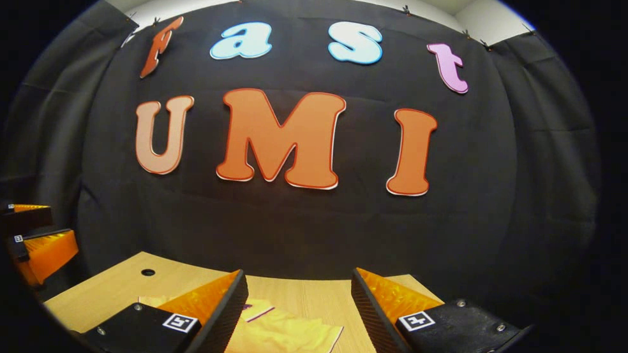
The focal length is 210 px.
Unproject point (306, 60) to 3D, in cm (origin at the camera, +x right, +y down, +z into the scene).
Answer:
(-1.5, -39.7, 52.3)

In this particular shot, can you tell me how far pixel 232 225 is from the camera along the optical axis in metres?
0.586

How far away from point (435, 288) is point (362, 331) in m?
0.527

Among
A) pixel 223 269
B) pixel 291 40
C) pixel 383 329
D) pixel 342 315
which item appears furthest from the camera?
pixel 223 269

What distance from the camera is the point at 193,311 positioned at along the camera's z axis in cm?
6.7

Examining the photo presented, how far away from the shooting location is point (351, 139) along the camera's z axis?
0.558 metres

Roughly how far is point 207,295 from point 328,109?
548mm

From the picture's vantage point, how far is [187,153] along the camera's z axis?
550 millimetres

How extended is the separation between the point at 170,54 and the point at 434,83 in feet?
3.116

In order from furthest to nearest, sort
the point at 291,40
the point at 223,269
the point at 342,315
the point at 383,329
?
the point at 223,269, the point at 291,40, the point at 342,315, the point at 383,329

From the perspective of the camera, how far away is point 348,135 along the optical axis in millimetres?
556

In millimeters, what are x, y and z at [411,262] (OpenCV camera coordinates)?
(370, 354, 639)

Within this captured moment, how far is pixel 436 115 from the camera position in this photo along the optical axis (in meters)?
0.560

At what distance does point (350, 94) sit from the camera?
0.541 meters

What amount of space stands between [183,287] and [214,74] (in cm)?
75.9

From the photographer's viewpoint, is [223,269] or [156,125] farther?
[223,269]

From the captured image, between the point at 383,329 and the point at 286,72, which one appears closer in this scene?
the point at 383,329

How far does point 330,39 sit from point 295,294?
90.0 cm

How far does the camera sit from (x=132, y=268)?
1.388 ft

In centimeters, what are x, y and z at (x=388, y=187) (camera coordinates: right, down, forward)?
(22.3, 3.6, 58.4)

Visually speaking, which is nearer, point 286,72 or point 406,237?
point 286,72

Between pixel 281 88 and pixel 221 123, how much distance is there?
0.210m

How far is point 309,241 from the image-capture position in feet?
1.978
